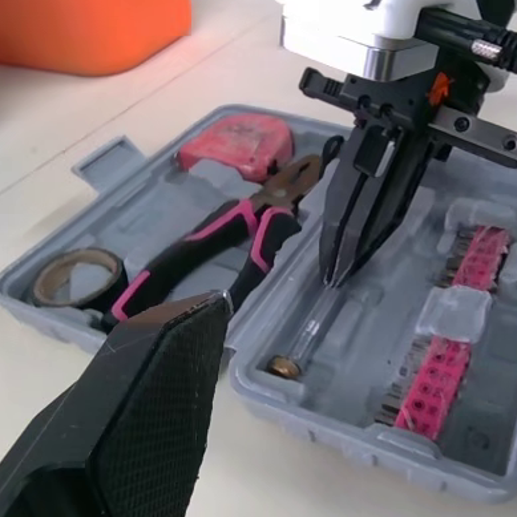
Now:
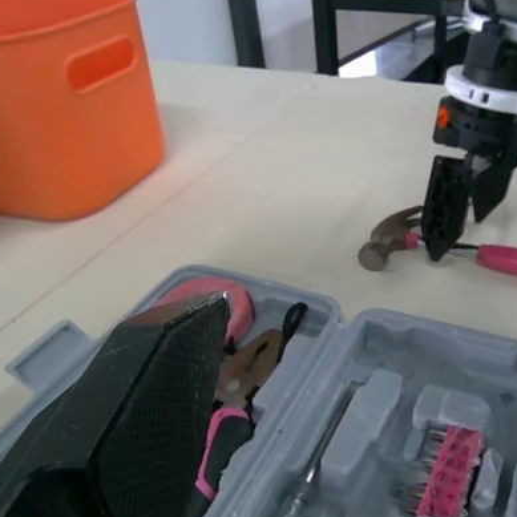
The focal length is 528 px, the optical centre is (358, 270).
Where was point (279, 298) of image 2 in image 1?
[318, 131]
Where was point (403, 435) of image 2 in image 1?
[436, 237]
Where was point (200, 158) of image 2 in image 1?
[226, 28]
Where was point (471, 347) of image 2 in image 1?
[498, 172]
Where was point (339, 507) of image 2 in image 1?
[379, 287]
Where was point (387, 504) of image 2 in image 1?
[422, 287]
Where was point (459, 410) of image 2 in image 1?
[487, 214]
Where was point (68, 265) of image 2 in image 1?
[108, 111]
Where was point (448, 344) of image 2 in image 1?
[477, 170]
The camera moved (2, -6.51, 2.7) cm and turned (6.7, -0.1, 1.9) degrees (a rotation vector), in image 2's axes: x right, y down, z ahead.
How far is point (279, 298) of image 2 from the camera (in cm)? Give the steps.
Same point in image 1: (318, 131)
Lens distortion: small
Without the rotation = (318, 131) rotated by (-6.7, 0.1, -1.9) degrees = (316, 197)
Parallax in y = 197 - 298 = -101 px
Pixels from centre = 197 - 270 = -73 px
Depth = (focal length × move down - pixels from centre × move ahead) / parallax = (528 × (-6.51) - (-73) × 2.7) / (-101) = (-3437.28 - (-197.1)) / (-101) = -3240.18 / (-101) = 32.1 cm
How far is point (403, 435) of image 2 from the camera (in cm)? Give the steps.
Same point in image 1: (436, 237)
Lens distortion: small
Without the rotation = (436, 237) rotated by (-6.7, 0.1, -1.9) degrees = (437, 296)
Parallax in y = 296 - 435 = -139 px
Pixels from centre = 296 - 270 = 26 px
Depth = (focal length × move down - pixels from centre × move ahead) / parallax = (528 × (-6.51) - 26 × 2.7) / (-139) = (-3437.28 - 70.2) / (-139) = -3507.48 / (-139) = 25.2 cm
